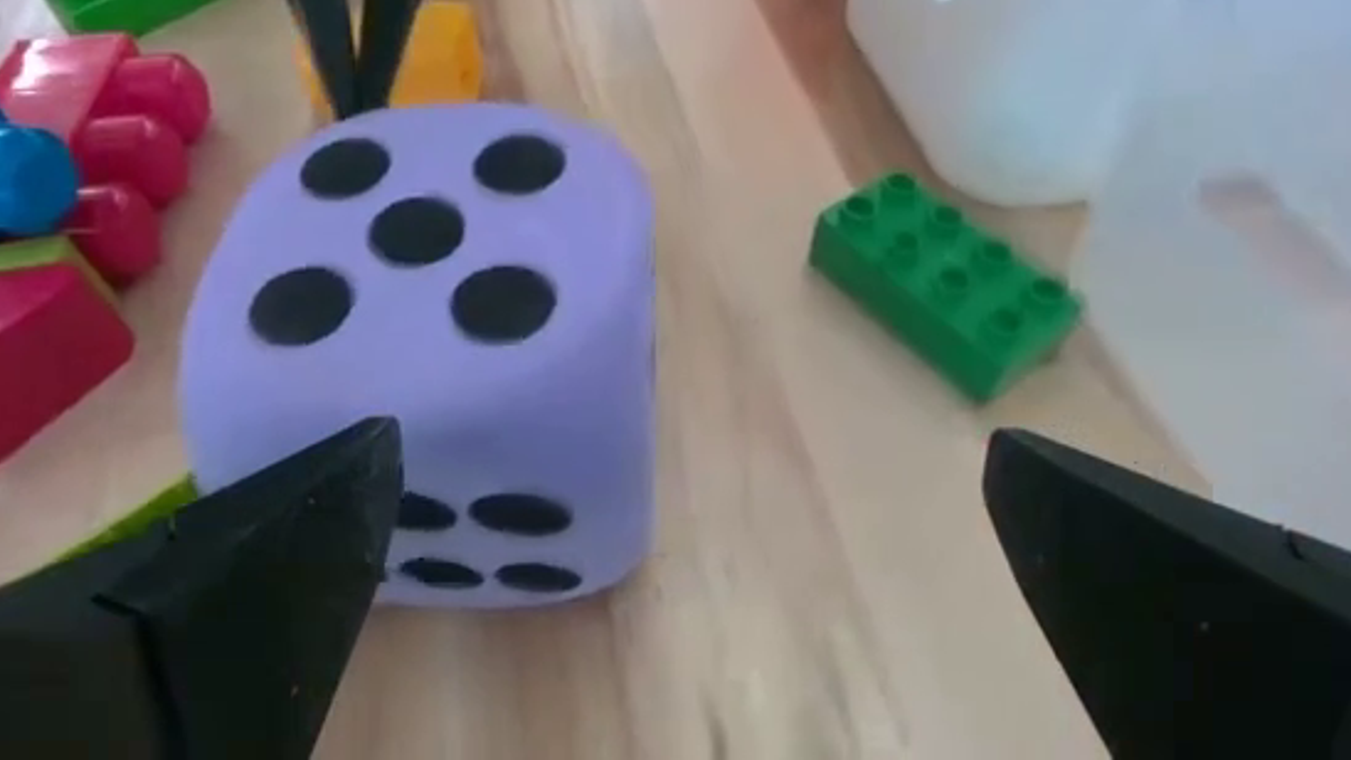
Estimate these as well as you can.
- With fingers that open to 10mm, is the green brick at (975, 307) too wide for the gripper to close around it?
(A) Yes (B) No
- (A) Yes
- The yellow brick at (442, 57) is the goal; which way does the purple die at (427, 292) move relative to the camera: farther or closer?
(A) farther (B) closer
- (A) farther
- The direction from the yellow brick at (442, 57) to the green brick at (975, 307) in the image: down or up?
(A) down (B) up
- (A) down
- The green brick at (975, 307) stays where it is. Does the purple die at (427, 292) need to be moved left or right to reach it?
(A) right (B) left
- (A) right
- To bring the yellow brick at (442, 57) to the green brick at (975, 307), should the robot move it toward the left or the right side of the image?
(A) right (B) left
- (A) right
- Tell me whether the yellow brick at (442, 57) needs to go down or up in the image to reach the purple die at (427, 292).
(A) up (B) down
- (B) down
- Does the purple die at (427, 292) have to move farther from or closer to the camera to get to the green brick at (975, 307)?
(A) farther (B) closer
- (A) farther
